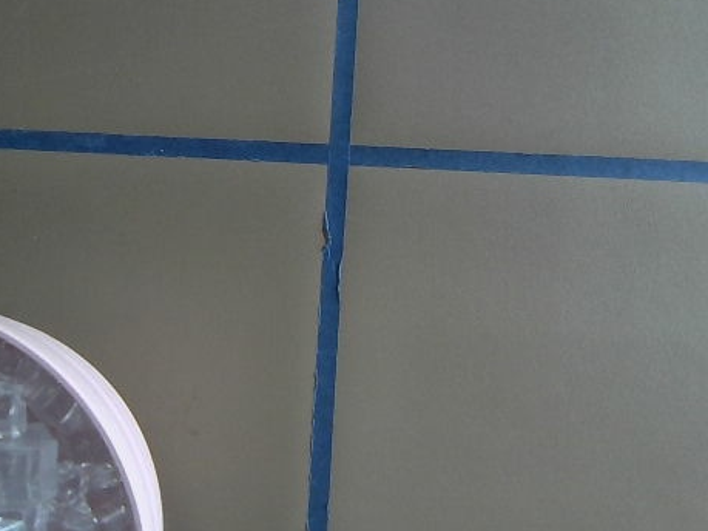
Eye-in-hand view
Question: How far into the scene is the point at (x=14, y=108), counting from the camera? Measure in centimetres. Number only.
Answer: 35.5

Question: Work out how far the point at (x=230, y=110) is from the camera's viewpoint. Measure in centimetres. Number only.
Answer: 34.9

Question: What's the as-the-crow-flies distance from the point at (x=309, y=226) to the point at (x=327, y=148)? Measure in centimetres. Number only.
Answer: 3.9

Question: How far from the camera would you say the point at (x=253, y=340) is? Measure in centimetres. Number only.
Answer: 35.4

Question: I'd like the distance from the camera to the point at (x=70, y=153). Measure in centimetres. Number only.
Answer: 35.5

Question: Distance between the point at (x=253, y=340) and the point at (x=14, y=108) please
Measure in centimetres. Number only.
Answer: 16.7

